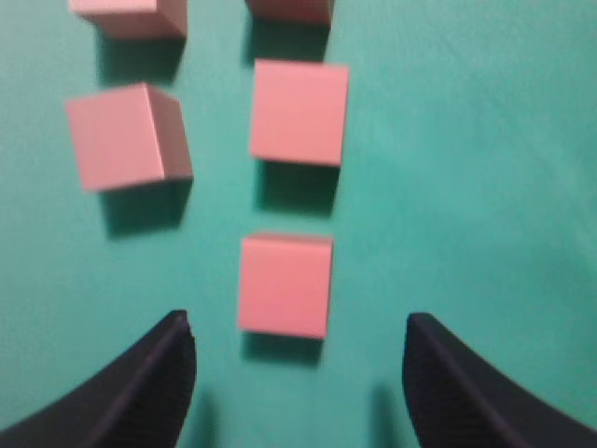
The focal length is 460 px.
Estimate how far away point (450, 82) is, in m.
0.170
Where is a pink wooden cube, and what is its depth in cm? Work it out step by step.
Location: (125, 19)
Edge pixels: (86, 19), (187, 19)
Apparent size = 187 − 86 = 101 px
Real size ≈ 3.4 cm
Distance from the camera = focal length × real size ÷ apparent size = 460 × 3.4 ÷ 101 = 15.5 cm
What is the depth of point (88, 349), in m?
0.194
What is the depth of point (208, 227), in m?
0.183
